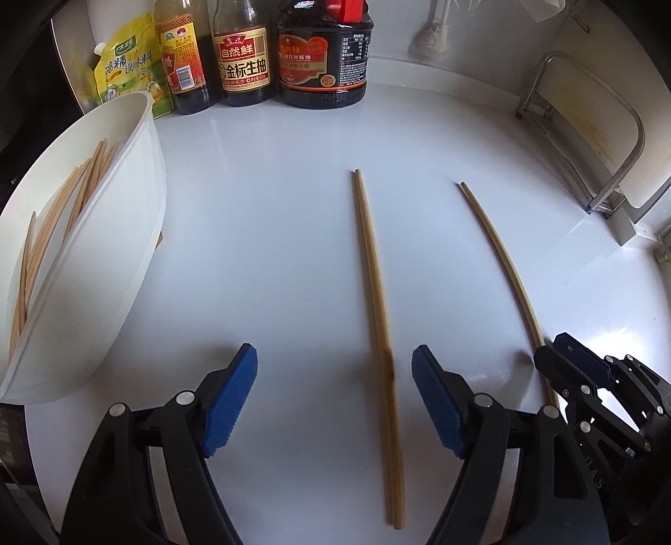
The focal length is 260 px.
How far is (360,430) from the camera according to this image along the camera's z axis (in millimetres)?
112

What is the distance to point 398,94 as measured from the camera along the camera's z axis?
0.263m

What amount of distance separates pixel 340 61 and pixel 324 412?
28.2 cm

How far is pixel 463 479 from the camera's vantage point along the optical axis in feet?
0.138

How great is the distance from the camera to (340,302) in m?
0.141

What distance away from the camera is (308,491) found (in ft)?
0.315

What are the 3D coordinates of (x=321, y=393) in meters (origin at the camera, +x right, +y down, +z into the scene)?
(-0.007, 0.057, 0.120)

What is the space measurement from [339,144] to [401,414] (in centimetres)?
20.8

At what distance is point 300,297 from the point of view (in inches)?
5.56

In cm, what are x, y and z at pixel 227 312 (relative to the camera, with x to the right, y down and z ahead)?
(-6.0, 1.8, 13.5)

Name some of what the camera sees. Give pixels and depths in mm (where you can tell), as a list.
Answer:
- white basin (105, 268)
- white tabletop (269, 260): 150 mm

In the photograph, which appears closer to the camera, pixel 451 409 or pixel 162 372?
pixel 451 409

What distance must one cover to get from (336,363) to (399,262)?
7.1 cm

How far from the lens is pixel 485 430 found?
0.057m

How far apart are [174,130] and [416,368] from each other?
1.086 feet

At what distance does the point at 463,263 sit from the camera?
15.7 centimetres

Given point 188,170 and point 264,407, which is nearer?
point 264,407

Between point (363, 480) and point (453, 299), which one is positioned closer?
point (363, 480)
